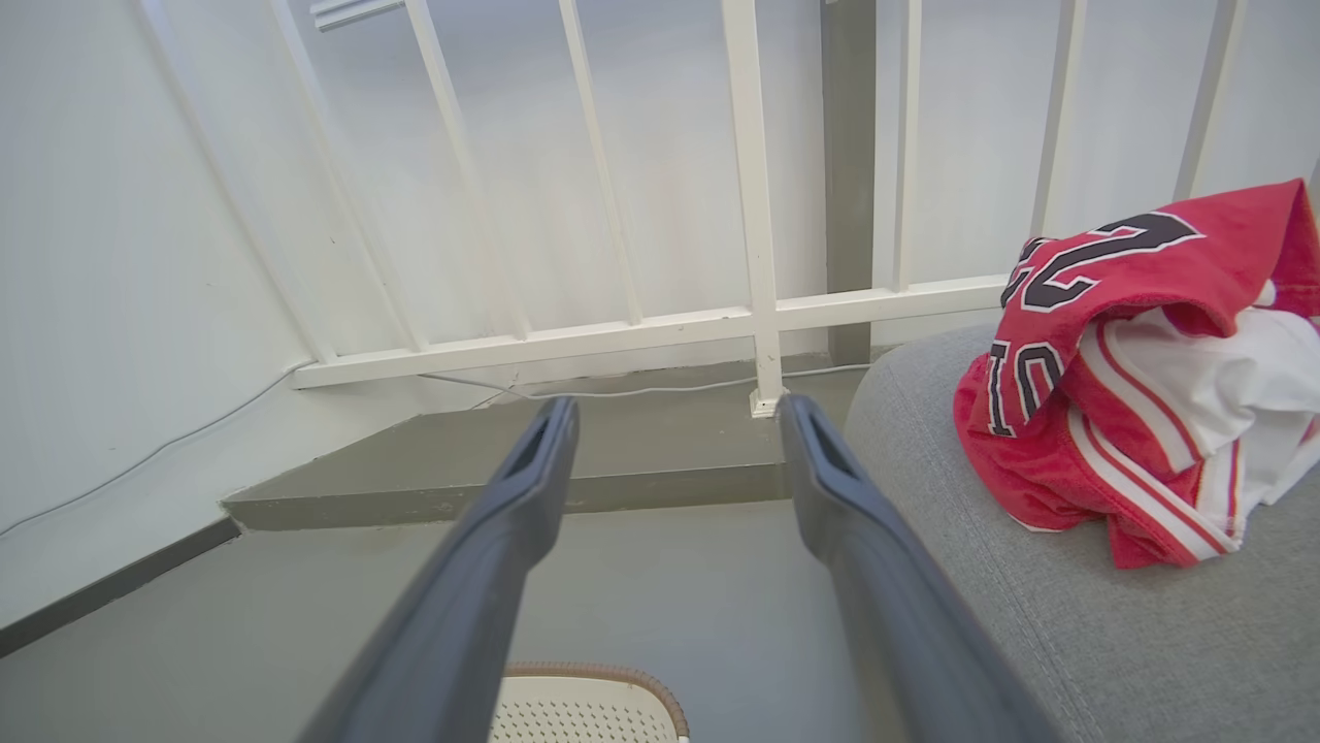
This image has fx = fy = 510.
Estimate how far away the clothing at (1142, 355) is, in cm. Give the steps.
Real size ≈ 16.0 cm
Opposite edges: (1117, 220), (1181, 564)
Size in the image = √((1181 - 1117)² + (564 - 220)²) = 350 px
Distance from the camera = focal length × real size / size in the image = 510 × 16.0 / 350 = 23.3 cm
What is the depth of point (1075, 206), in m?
0.872
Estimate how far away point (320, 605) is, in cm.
75.2
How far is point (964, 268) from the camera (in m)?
0.936
